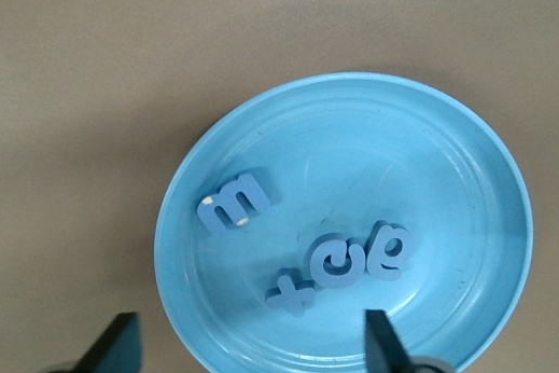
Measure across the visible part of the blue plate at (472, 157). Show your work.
Physical size ≈ 19.4 cm
Opposite edges: (166, 311), (518, 168)
Size in pixels = √((518 - 166)² + (311 - 168)²) = 380 px
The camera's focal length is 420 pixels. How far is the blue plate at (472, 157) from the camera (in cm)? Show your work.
Depth = focal length · physical size / size in pixels = 420 · 19.4 / 380 = 21.4 cm
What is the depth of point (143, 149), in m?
0.22
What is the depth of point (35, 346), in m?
0.26
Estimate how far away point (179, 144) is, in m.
0.22
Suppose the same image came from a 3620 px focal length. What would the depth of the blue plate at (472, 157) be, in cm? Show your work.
Depth = focal length · physical size / size in pixels = 3620 · 19.4 / 380 = 184.8 cm
